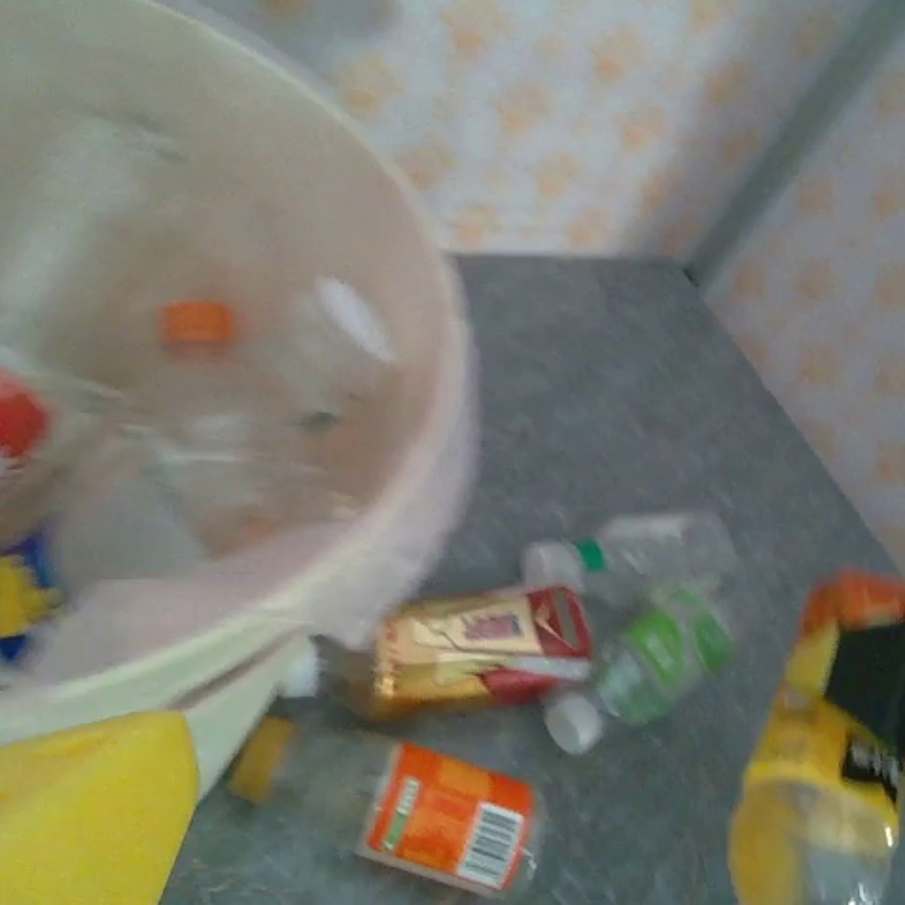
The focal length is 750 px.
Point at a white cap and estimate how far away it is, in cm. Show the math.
Location: (576, 726)
Edge pixels: (560, 694), (587, 748)
Span in the image = sqrt((587 - 560)**2 + (748 - 694)**2) = 60 px
Real span ~ 3.5 cm
Distance = focal length * real span / span in the image = 750 * 3.5 / 60 = 43.8 cm
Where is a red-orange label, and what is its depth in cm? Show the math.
Location: (453, 820)
Edge pixels: (381, 797), (524, 846)
Span in the image = sqrt((524 - 381)**2 + (846 - 797)**2) = 151 px
Real span ~ 7.7 cm
Distance = focal length * real span / span in the image = 750 * 7.7 / 151 = 38.2 cm
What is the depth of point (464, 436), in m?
0.210
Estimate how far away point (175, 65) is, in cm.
26.8
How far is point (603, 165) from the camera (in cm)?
74.6
